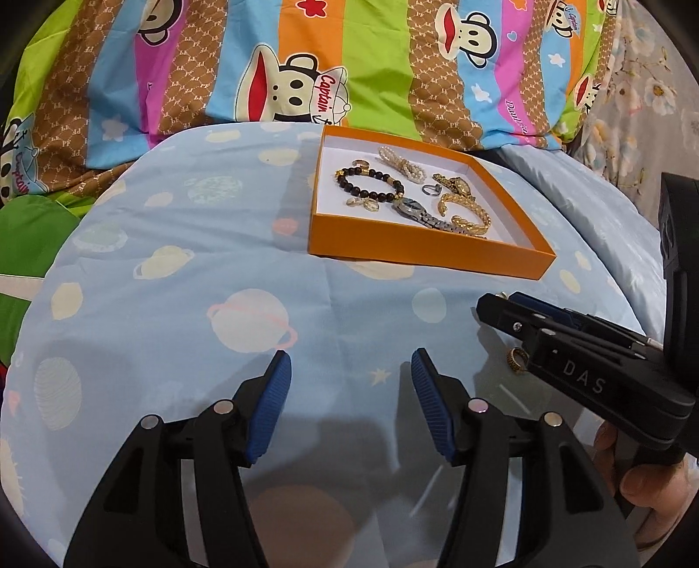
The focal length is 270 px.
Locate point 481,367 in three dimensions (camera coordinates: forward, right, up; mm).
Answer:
(138, 77, -48)

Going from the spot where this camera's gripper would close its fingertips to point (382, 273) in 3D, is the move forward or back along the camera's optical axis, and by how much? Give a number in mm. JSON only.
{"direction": "forward", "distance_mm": 43}

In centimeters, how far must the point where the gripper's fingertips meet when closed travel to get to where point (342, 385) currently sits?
1.6

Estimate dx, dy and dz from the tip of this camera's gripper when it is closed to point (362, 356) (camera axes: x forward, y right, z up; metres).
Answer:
(0.003, 0.007, -0.002)

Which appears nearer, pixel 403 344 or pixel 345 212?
pixel 403 344

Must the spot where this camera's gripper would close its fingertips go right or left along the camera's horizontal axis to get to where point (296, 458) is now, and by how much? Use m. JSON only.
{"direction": "left", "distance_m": 0.022}

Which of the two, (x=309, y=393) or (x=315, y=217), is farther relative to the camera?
(x=315, y=217)

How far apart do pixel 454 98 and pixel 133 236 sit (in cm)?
62.6

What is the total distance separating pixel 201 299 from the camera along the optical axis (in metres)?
0.14

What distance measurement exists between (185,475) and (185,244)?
0.15 m

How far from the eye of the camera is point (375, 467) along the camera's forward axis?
97 millimetres

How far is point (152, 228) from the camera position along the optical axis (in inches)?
6.54

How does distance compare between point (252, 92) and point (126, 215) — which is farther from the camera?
point (252, 92)

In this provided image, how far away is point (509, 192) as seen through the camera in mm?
343

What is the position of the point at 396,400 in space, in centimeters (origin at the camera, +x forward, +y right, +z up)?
(12.0, 2.3, -5.6)

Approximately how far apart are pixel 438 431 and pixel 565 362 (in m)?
0.06

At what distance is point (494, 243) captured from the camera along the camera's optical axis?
17.0 centimetres

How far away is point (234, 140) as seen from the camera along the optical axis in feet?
0.95

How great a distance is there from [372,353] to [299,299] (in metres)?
0.05

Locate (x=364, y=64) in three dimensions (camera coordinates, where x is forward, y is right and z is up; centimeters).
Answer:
(39.3, 3.0, 42.5)

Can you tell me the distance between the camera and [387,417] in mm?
114

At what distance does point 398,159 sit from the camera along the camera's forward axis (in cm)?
28.4

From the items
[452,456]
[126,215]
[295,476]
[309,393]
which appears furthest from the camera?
[126,215]

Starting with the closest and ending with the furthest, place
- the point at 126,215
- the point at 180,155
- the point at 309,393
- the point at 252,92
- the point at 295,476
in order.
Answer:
the point at 295,476
the point at 309,393
the point at 126,215
the point at 180,155
the point at 252,92

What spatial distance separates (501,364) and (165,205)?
281 millimetres

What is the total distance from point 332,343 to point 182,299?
0.295ft

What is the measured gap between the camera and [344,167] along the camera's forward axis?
10.61 inches
